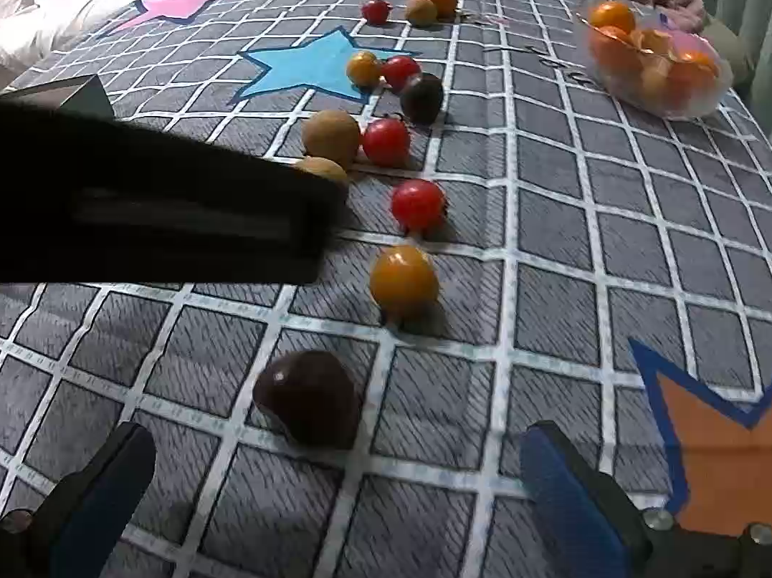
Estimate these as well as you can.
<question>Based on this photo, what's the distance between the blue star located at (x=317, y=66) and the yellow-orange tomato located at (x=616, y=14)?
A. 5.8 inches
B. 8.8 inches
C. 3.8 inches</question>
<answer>B. 8.8 inches</answer>
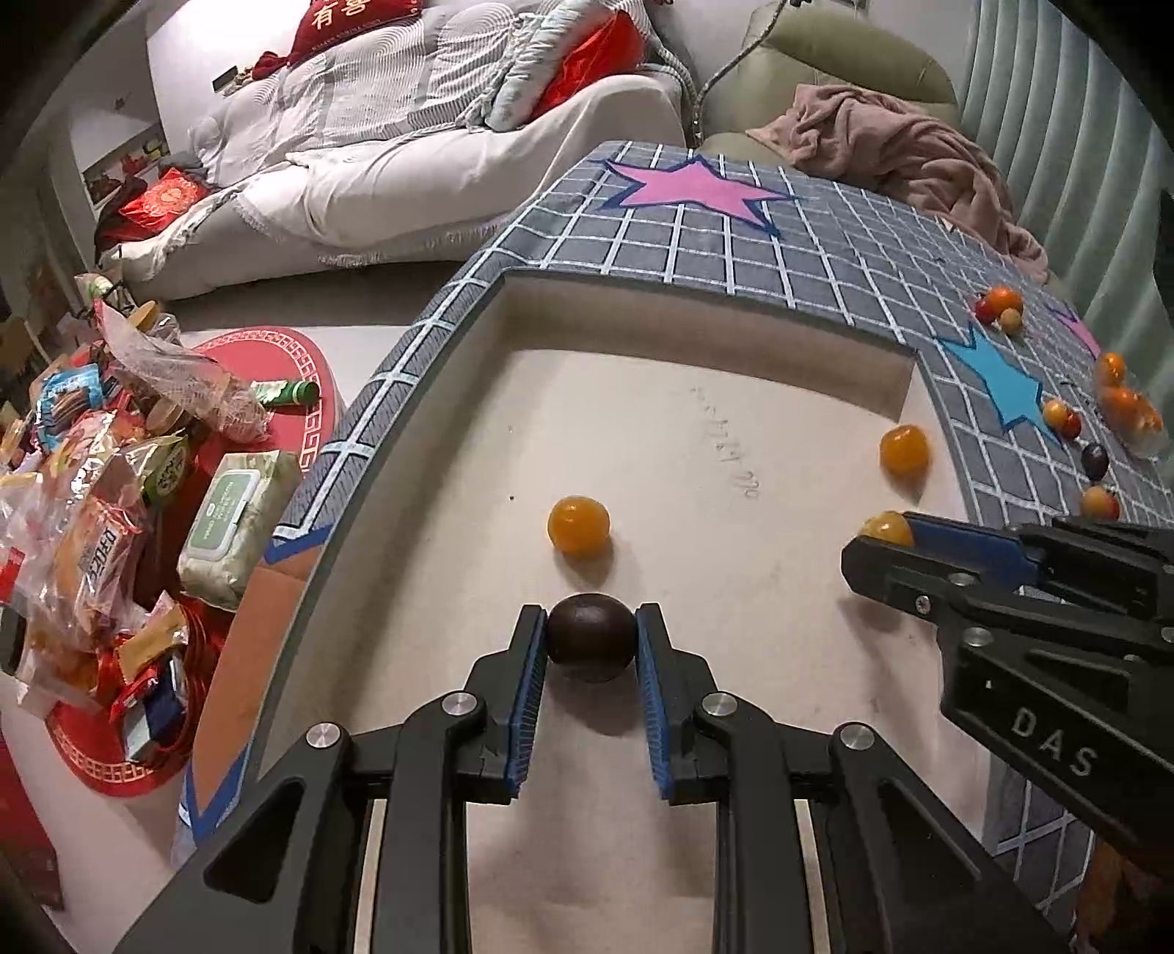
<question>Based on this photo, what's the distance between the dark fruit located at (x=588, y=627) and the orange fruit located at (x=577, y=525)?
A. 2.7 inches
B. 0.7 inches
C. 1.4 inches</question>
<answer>C. 1.4 inches</answer>
